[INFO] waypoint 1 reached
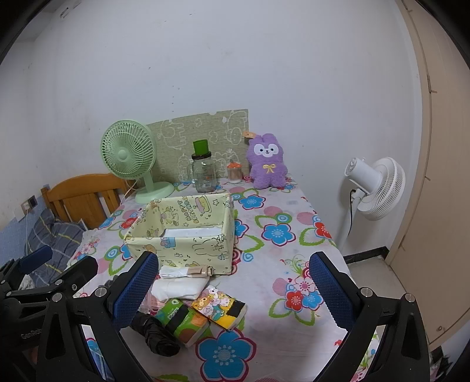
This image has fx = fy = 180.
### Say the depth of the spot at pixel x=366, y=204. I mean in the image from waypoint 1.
24.0 inches

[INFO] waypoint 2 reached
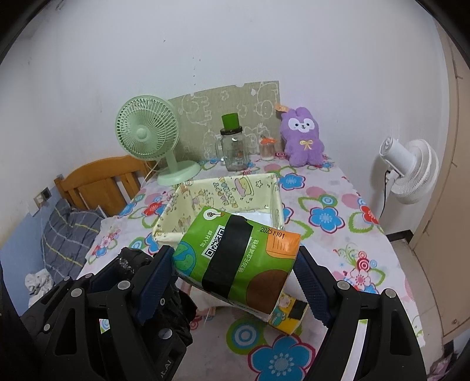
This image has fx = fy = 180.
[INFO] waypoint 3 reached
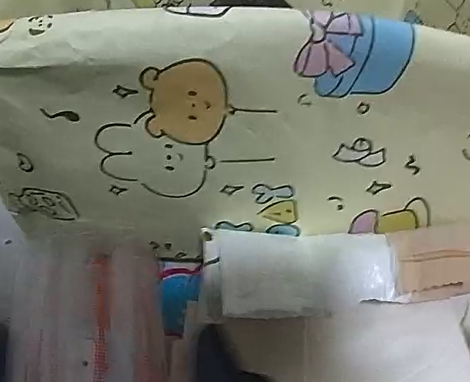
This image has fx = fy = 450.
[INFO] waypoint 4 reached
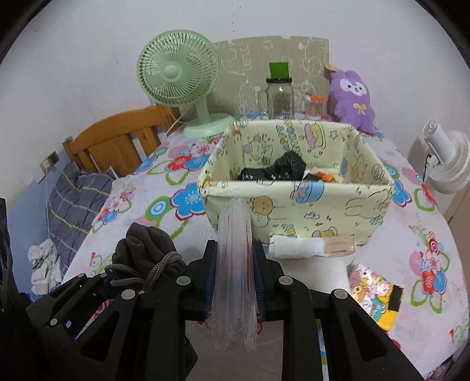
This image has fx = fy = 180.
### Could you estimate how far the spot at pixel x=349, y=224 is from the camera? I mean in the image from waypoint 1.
28.3 inches

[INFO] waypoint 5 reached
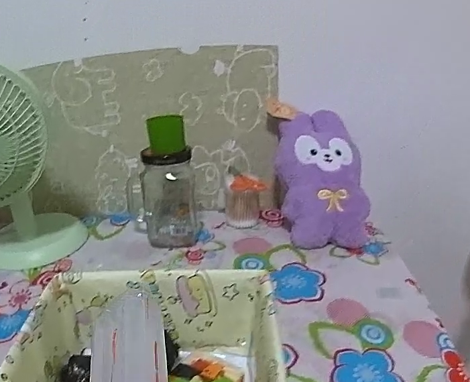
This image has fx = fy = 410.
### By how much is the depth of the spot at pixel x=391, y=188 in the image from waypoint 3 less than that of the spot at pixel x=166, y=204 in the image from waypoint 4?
6.8 inches

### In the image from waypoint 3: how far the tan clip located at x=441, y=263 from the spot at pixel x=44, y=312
4.6 inches

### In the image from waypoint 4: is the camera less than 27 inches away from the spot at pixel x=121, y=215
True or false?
true

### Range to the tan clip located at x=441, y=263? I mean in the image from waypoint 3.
4.9 inches

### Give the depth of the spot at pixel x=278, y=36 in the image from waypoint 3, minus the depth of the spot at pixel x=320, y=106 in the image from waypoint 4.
-14.2 inches

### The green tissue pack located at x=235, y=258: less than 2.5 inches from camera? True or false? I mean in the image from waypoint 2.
false

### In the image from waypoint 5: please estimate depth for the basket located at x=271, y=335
11.0 inches

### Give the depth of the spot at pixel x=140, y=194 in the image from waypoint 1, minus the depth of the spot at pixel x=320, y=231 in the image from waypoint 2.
13.3 inches

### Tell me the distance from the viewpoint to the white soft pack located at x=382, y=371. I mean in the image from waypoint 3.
4.0 inches

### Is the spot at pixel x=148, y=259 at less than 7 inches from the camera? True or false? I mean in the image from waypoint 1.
true

